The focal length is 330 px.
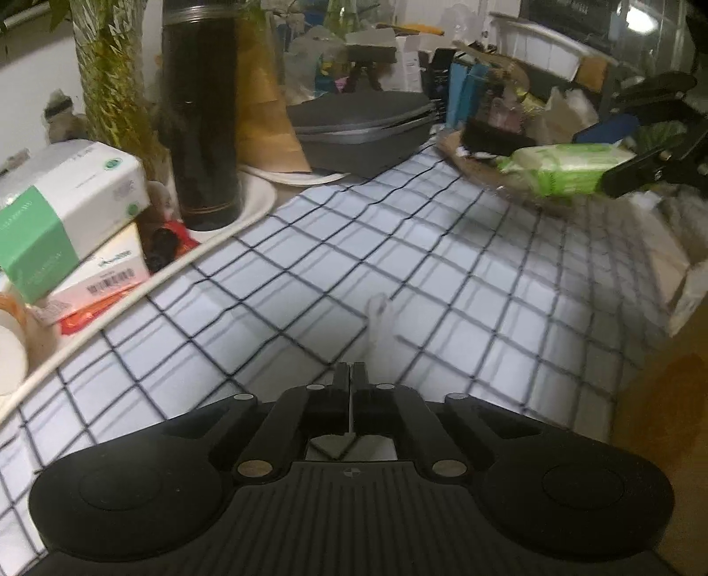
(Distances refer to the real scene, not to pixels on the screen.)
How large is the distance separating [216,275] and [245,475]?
0.687 ft

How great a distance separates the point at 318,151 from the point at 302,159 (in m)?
0.025

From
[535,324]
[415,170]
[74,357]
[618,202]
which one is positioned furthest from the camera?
[618,202]

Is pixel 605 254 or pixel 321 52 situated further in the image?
pixel 321 52

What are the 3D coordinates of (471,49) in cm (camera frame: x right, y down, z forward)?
(21.7, -44.2, 43.9)

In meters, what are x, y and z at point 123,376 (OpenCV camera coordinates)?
(-0.145, 0.052, 0.168)

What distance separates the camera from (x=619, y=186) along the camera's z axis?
14.0cm

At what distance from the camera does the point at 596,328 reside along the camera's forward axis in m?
0.232

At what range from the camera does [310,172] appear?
362mm

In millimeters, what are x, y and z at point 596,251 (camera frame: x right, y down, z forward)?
(312, -55, 329)

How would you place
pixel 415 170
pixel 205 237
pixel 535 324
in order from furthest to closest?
pixel 415 170
pixel 205 237
pixel 535 324

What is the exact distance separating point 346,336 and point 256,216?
0.144 meters

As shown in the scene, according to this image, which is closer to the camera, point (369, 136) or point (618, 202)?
point (369, 136)

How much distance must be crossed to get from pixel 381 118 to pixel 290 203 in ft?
0.450

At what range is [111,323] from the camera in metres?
0.194

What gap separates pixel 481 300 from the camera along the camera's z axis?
0.813 ft

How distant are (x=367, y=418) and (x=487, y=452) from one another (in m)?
0.045

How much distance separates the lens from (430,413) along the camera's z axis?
8.4 cm

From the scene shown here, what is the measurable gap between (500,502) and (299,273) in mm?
222

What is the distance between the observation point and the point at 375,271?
26.0 cm

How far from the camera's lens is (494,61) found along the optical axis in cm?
42.3

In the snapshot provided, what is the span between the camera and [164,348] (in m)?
0.188

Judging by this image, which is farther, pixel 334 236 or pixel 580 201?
pixel 580 201
